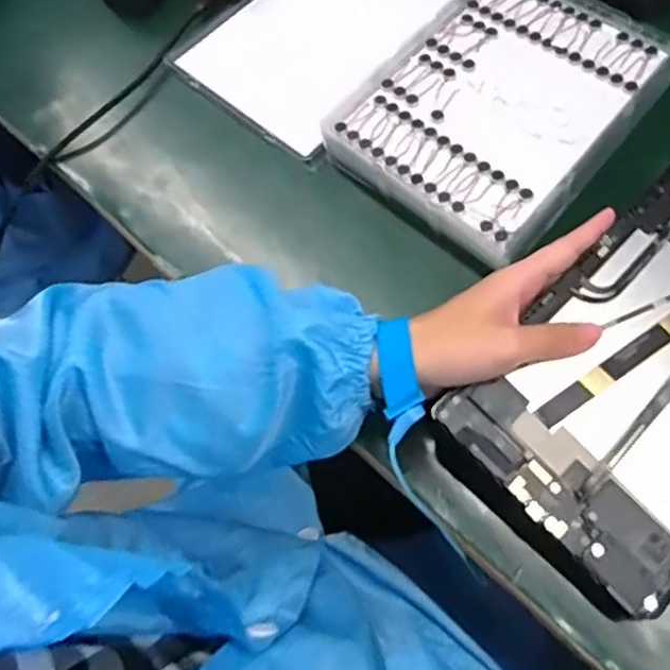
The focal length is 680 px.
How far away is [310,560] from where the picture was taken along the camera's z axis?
51.5cm

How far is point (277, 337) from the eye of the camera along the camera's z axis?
358 millimetres

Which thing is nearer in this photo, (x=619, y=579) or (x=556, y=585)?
(x=619, y=579)

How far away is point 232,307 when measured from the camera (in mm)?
399

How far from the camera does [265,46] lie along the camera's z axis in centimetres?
62.4

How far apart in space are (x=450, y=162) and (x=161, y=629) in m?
0.340

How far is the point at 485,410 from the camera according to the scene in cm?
36.9

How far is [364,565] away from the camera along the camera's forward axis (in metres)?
0.550

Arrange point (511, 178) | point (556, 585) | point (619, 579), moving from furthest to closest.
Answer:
point (511, 178), point (556, 585), point (619, 579)

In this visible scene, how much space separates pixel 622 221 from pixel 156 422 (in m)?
0.297

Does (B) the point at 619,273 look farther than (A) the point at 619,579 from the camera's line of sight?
Yes

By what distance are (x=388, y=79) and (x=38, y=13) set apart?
0.368m

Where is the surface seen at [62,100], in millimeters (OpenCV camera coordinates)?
(-222, -195, 579)

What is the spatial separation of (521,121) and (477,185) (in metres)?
0.061

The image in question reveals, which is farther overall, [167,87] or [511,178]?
[167,87]

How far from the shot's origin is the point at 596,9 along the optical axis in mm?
476

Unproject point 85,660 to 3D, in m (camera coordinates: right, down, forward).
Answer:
(-0.112, 0.148, 0.347)

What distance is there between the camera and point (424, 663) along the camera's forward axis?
516 millimetres

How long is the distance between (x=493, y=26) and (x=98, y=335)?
35.5cm

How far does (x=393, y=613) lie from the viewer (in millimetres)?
530

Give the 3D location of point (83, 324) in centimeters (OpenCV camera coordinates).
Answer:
(-13.6, -0.8, 39.6)

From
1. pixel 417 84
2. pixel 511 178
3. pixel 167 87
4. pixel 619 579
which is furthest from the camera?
pixel 167 87

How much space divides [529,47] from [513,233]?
16.1 cm
